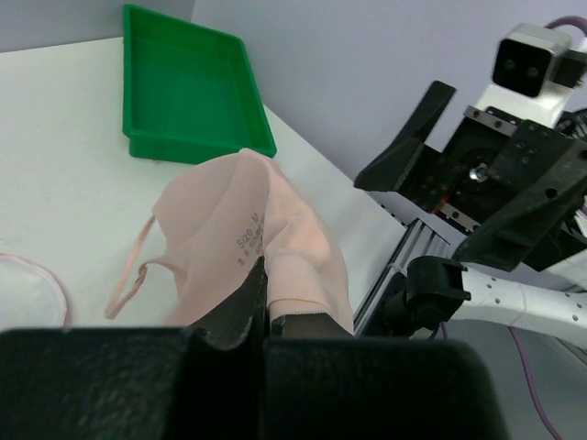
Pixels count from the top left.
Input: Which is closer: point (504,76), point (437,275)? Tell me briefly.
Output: Point (504,76), it seems.
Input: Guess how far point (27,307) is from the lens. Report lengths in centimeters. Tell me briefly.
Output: Depth: 38.5 cm.
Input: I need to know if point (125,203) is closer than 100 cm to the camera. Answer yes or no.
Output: yes
